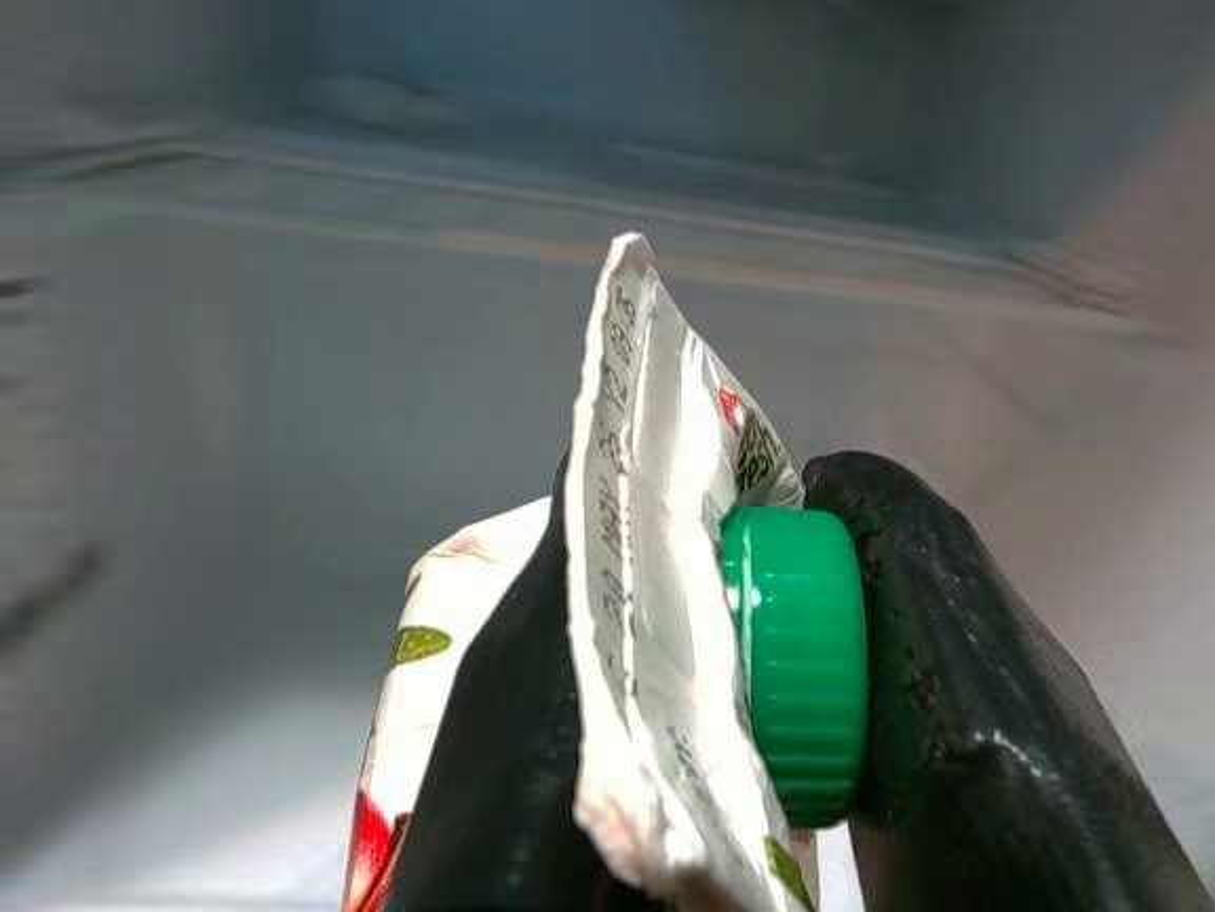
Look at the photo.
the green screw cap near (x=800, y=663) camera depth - 7 centimeters
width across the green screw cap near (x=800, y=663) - 1 centimeter
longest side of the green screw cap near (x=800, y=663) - 3 centimeters
